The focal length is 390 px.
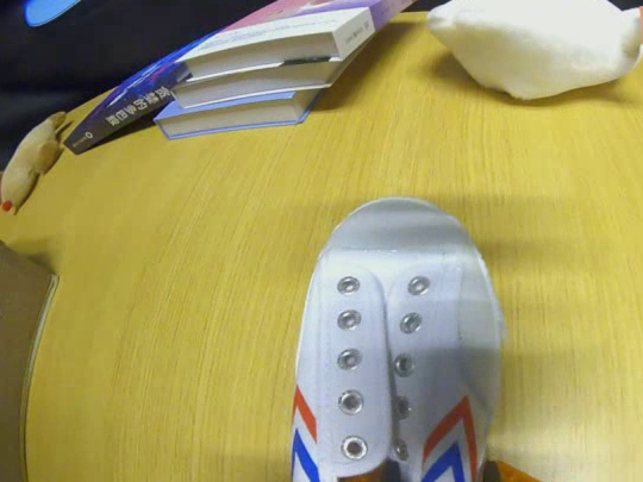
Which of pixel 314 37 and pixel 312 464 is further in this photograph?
pixel 314 37

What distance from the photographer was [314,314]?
0.16 metres

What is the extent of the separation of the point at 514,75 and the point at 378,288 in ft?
0.77

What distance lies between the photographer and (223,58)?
29.9cm

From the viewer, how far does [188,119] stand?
1.195ft

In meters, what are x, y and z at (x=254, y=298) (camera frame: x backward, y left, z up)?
(-0.229, 0.041, -0.037)

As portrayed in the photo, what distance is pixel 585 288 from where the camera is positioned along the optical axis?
0.17 m

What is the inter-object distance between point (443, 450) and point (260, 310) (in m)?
0.14

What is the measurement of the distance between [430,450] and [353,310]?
70 millimetres

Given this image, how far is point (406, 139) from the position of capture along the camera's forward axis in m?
0.29

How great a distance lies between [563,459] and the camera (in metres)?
0.12

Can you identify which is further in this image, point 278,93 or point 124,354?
point 278,93

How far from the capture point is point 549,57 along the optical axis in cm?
22.4

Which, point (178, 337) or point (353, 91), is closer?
point (178, 337)

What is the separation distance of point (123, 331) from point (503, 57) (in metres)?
0.35

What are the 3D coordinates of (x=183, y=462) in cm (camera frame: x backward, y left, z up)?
(-17.6, 8.8, -12.9)

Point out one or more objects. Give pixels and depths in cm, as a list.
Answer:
- soft white plush (538, 32): 21.1 cm
- shoe (401, 350): 14.0 cm

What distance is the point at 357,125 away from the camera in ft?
1.04
